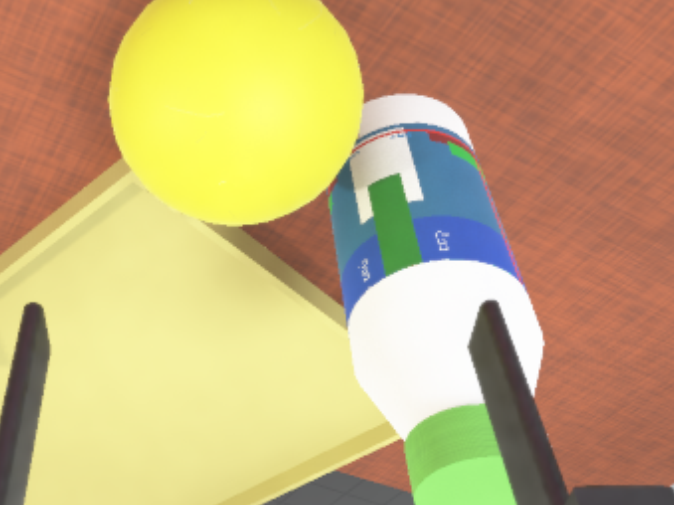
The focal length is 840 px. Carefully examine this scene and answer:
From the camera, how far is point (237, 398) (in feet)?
1.201

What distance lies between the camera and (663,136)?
11.37 inches

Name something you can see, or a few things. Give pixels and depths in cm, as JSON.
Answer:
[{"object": "tray", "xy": [136, 390], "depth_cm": 35.6}, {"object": "bottle", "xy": [428, 299], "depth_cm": 20.7}, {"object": "ball", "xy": [235, 96], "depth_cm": 18.6}]

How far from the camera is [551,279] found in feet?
1.097

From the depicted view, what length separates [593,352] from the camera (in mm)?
370

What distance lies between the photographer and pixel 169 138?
7.52 inches

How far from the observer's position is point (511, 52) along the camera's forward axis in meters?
0.258

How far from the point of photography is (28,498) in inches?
16.15
